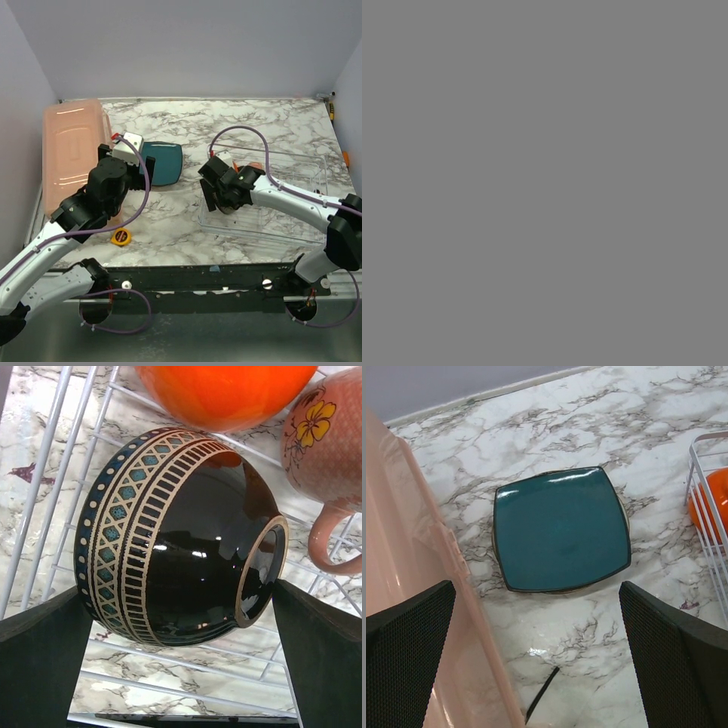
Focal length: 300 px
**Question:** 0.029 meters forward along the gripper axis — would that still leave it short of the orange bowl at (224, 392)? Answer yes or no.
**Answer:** yes

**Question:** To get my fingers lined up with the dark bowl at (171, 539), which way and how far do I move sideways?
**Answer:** left: 0.002 meters

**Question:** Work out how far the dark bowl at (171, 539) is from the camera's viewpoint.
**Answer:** 0.101 meters

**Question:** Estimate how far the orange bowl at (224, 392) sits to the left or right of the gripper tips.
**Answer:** right: 0.020 meters

